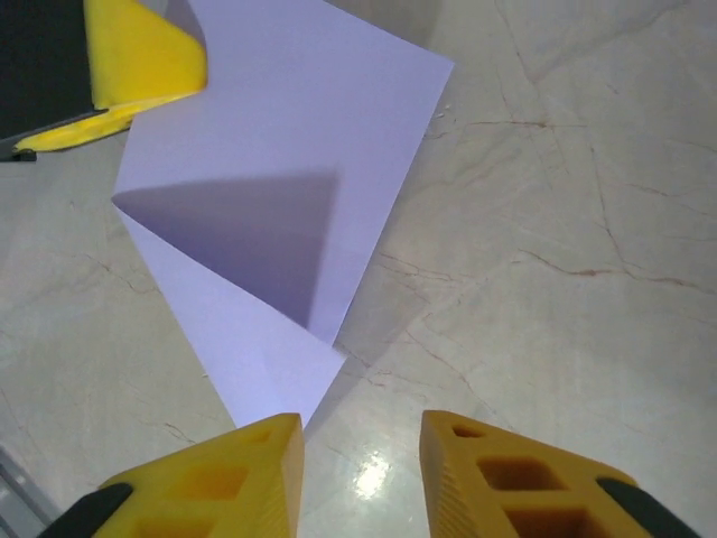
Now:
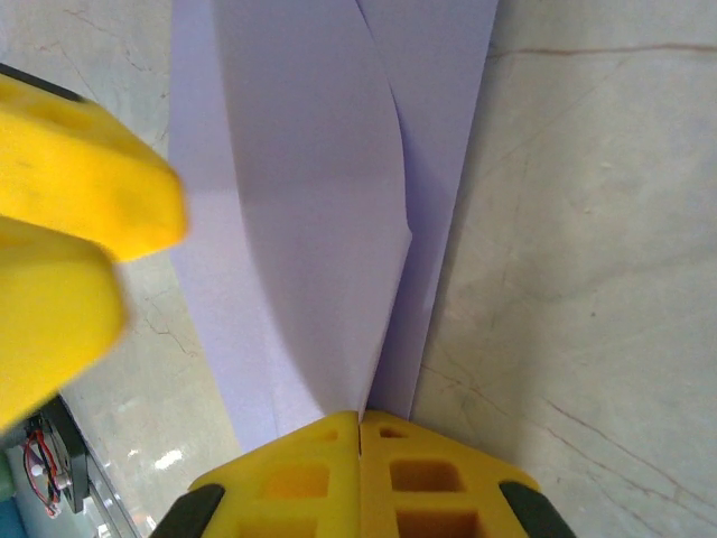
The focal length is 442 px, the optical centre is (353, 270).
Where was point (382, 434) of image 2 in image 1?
on the gripper
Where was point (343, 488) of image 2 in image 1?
on the gripper
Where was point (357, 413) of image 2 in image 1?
on the gripper
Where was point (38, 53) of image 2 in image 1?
hidden
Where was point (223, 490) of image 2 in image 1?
on the gripper
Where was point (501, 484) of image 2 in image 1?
on the gripper
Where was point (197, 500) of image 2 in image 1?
on the gripper
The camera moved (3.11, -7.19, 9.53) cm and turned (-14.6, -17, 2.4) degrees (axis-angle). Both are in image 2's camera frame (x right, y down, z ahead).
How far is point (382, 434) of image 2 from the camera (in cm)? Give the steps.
In image 1: it moves with the camera, so can't triangulate
Estimated depth ≈ 8.1 cm
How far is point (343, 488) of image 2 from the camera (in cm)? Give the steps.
In image 1: it moves with the camera, so can't triangulate
Estimated depth ≈ 6.3 cm
